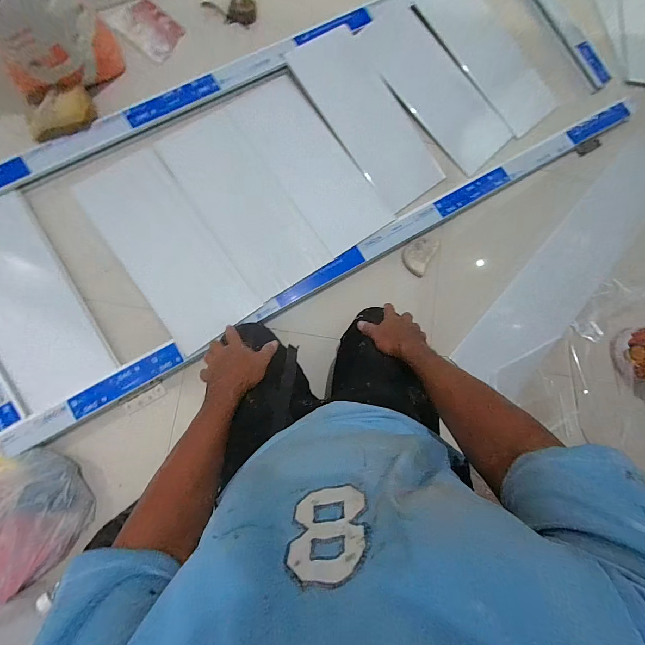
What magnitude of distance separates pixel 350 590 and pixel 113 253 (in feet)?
2.652

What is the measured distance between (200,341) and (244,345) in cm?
18.0

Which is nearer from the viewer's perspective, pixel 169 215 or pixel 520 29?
pixel 169 215

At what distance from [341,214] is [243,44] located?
0.550 meters

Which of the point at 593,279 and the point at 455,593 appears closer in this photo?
the point at 455,593

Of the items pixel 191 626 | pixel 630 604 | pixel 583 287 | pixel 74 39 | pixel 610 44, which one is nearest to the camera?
pixel 630 604

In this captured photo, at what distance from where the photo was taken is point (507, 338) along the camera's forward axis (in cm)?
85.4

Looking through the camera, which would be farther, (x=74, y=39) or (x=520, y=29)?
(x=520, y=29)

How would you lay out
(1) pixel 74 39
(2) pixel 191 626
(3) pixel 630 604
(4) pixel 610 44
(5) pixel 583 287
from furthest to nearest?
(4) pixel 610 44
(5) pixel 583 287
(1) pixel 74 39
(2) pixel 191 626
(3) pixel 630 604

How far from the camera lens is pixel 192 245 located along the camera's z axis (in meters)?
0.740

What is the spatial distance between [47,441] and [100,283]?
1.157 ft

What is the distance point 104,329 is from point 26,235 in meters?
0.264

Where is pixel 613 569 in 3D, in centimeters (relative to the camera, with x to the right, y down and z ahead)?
(15.6, 13.2, 16.9)

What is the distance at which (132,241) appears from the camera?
735 millimetres

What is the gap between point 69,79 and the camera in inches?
27.56

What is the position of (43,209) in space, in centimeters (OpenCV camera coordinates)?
(-63.8, -25.9, 72.2)

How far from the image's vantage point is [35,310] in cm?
69.6

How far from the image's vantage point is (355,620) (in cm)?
16.3

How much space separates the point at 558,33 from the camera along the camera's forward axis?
3.102 feet

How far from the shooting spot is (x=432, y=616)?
153 mm

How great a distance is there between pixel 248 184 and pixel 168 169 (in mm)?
189

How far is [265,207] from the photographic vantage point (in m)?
0.784

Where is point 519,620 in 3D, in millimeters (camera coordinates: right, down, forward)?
(91, 138, 146)
